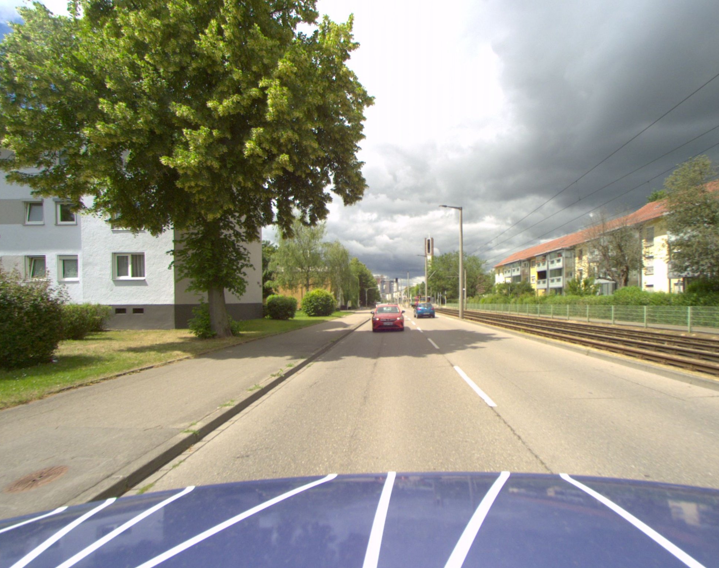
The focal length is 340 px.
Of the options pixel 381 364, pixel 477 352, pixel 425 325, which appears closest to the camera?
pixel 381 364

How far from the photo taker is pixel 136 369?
26.3 feet

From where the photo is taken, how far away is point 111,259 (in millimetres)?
16094

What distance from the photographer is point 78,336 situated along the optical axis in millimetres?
12403

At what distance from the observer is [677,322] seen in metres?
16.2

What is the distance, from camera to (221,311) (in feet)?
41.0

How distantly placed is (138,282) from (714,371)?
66.0ft

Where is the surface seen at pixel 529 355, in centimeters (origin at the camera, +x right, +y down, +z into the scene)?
(513, 213, 949)

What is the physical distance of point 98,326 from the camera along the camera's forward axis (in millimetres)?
14839

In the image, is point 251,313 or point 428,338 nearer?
point 428,338

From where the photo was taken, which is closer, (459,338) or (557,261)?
(459,338)

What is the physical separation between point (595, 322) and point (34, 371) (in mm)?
24744

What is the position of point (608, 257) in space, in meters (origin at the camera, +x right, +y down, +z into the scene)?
(19.01, -2.06, 23.86)

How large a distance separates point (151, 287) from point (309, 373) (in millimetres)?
10960

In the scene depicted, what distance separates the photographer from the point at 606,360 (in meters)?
8.09

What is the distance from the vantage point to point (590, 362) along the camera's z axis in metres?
7.85

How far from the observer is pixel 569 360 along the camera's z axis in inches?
324

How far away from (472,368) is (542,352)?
135 inches

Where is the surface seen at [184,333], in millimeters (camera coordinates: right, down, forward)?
(-7250, 2137, 14868)

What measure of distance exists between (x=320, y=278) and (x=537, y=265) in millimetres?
35047

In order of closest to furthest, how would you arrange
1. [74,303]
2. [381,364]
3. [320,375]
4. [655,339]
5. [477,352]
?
[320,375], [381,364], [477,352], [655,339], [74,303]

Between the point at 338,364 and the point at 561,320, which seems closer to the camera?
the point at 338,364

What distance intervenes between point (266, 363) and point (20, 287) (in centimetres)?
523
